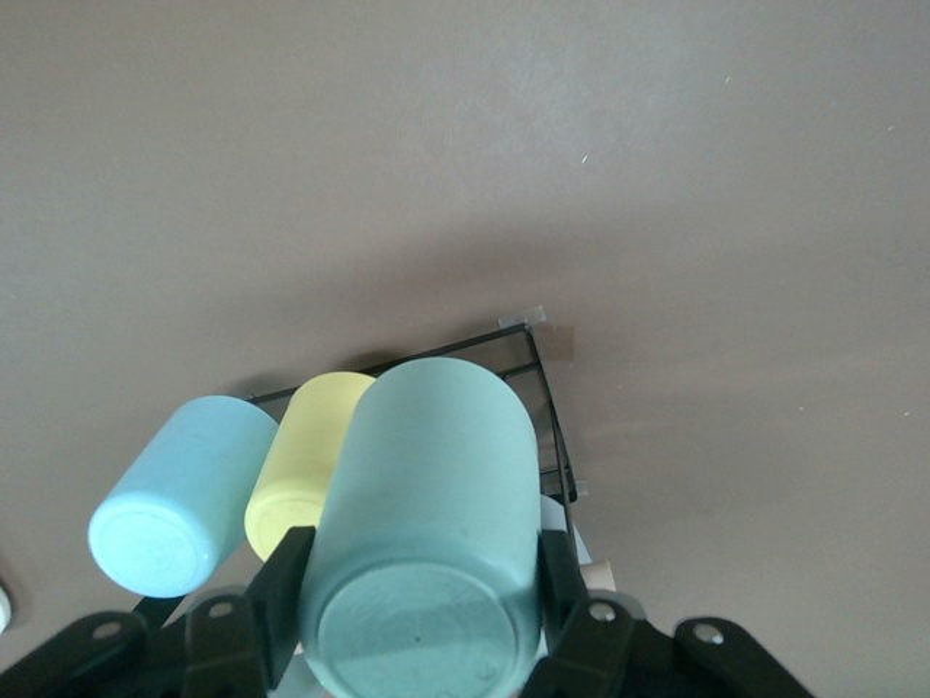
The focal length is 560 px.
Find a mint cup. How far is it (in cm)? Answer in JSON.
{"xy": [425, 527], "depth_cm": 12.4}
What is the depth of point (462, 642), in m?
0.12
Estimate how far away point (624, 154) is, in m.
0.33
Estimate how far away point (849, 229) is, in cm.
33.7
